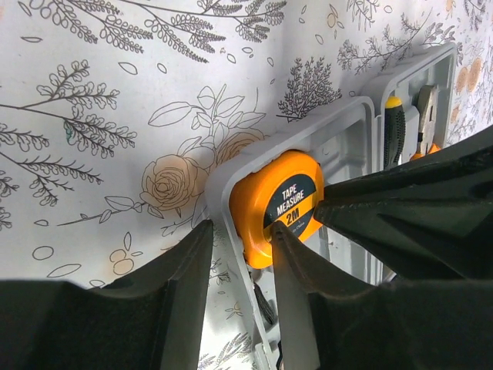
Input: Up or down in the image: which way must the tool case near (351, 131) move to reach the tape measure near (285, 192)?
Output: down
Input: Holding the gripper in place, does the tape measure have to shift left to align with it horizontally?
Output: yes
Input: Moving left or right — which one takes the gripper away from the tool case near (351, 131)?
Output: left
